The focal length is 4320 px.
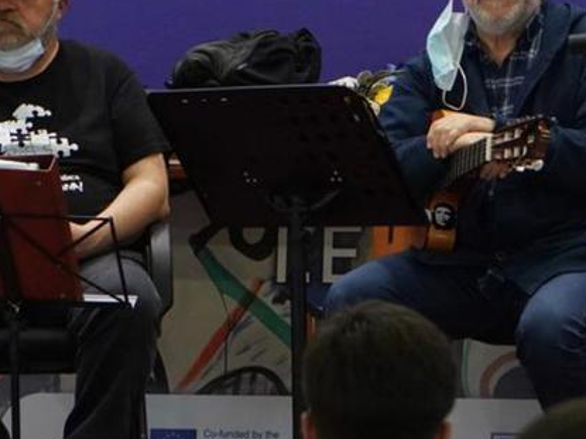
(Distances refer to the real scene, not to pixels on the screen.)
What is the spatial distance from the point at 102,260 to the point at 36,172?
1.30 m

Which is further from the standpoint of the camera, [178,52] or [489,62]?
[178,52]

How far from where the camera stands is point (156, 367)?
10630mm

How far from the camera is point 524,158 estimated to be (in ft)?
28.5

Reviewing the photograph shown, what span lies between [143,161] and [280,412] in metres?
0.95

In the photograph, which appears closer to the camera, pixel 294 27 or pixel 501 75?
pixel 501 75

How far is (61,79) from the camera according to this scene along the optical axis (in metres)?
9.95

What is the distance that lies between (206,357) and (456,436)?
777 mm

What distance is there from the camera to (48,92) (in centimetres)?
992

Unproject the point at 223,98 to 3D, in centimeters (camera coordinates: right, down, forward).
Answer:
(-13, -23, 812)

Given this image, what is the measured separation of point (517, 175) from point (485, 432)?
1.26 meters

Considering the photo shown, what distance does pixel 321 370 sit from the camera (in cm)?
500

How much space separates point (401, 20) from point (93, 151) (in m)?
2.62

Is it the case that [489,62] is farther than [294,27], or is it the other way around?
[294,27]

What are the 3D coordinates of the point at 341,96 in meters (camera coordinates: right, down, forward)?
(0.09, -0.23, 7.98)

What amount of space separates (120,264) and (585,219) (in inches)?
41.7

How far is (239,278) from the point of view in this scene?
10676mm

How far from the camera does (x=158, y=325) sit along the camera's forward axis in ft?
31.0

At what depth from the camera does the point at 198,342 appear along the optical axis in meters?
10.7

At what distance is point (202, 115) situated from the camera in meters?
8.24

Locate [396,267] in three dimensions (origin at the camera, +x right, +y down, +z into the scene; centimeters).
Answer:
(22, 10, 922)
